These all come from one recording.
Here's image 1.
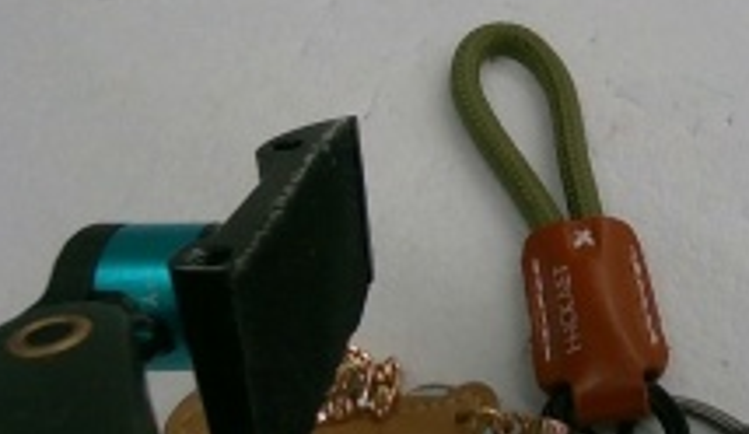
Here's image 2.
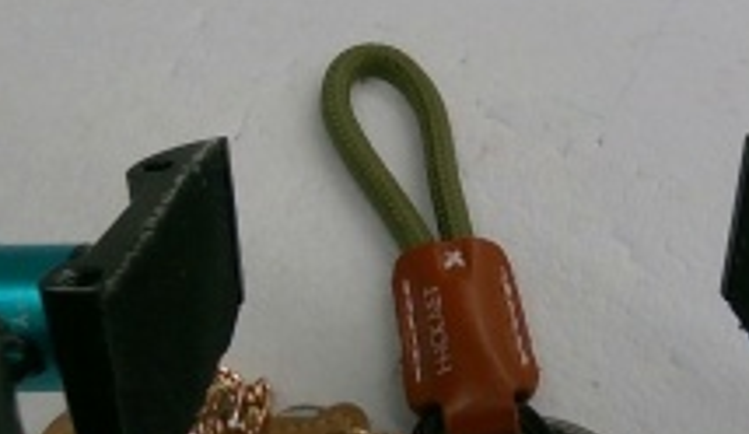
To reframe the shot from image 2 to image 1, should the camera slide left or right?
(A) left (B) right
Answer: A
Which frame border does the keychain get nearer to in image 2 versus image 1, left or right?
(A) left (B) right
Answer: A
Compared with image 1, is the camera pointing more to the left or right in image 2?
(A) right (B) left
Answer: A
